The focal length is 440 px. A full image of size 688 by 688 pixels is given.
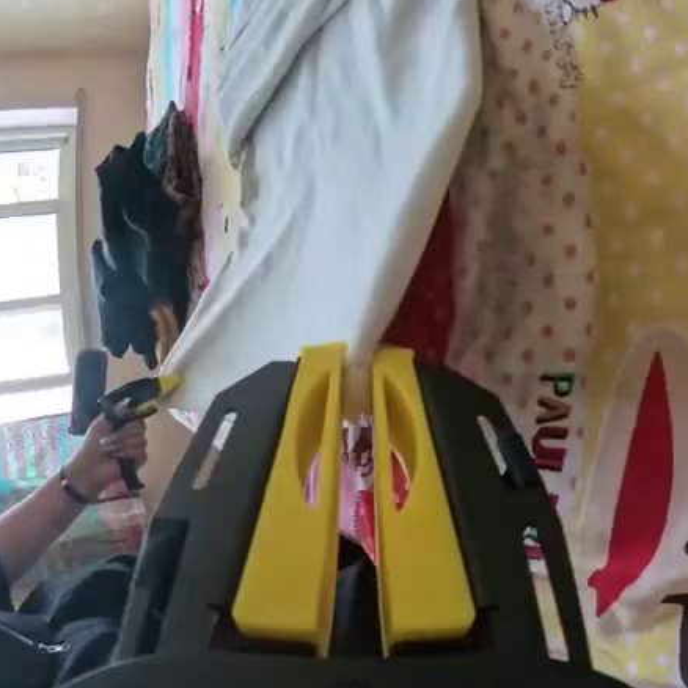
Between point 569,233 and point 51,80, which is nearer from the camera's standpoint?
point 569,233

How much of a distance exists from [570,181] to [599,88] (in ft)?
0.184

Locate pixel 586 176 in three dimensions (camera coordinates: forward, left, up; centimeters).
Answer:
(21.5, -13.5, 9.5)

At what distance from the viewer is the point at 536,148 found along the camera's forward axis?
240 millimetres

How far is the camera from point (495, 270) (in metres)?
0.276

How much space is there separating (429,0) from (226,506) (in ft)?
1.191

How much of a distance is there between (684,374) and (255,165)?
0.552 m

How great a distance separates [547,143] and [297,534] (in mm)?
258

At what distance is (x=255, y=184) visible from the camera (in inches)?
22.19

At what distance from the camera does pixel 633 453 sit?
20.2 cm

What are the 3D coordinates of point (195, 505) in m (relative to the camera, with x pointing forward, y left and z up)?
(0.074, 0.027, -0.029)

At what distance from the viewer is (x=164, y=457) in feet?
6.111

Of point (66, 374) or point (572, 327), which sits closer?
point (572, 327)

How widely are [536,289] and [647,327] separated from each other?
74 mm

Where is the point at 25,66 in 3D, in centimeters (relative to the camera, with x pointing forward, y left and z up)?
(144.5, 142.0, 126.0)

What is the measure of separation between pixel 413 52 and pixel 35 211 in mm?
2082

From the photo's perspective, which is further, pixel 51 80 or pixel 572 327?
pixel 51 80

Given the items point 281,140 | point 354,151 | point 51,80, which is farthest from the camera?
point 51,80

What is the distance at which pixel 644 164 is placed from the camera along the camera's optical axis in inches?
7.21

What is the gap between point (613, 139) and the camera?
0.639 feet

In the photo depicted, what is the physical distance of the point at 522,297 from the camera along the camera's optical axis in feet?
0.856

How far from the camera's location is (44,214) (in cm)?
173.7

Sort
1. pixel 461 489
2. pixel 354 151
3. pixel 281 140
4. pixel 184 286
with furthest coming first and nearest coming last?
pixel 184 286
pixel 281 140
pixel 354 151
pixel 461 489
